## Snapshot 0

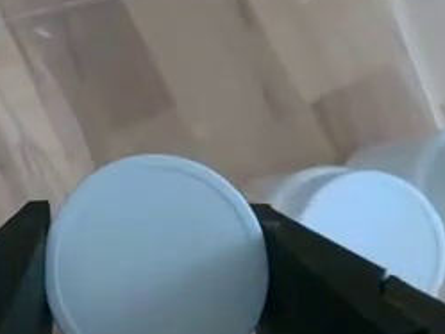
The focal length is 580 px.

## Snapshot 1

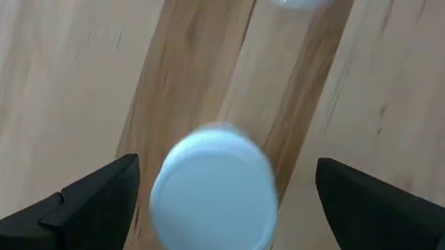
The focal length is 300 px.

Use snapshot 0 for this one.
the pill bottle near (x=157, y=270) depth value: 9.0 cm
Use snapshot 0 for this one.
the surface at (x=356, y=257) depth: 8.7 cm
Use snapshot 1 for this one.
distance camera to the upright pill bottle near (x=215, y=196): 8.6 cm
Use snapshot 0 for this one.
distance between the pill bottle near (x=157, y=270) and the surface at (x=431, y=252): 7.9 cm
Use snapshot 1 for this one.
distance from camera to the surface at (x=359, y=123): 15.5 cm
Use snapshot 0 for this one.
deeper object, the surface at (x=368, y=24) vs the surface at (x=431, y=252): the surface at (x=368, y=24)
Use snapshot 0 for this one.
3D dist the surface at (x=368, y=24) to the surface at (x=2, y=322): 20.2 cm
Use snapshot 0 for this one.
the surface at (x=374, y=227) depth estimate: 14.3 cm
